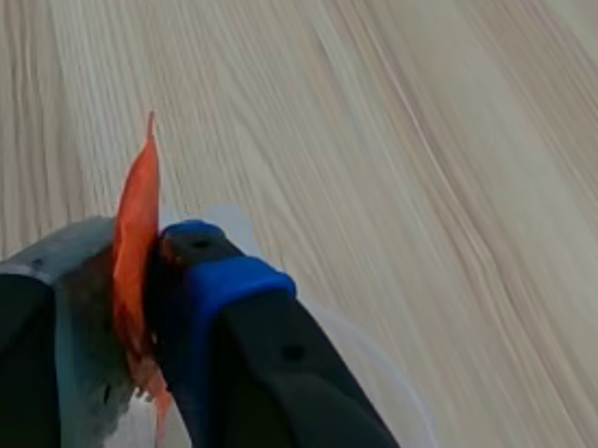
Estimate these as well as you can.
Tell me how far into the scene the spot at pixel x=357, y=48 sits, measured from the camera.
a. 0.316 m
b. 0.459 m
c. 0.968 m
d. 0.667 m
b. 0.459 m

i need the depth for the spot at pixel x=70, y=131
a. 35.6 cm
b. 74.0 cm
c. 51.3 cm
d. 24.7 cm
a. 35.6 cm

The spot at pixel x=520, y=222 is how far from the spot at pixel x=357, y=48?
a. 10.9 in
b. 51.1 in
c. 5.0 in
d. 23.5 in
c. 5.0 in

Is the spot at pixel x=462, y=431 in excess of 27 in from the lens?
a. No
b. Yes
a. No

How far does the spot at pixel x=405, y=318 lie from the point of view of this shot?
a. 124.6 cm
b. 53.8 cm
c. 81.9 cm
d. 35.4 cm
d. 35.4 cm

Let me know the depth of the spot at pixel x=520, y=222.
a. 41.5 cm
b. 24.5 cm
a. 41.5 cm

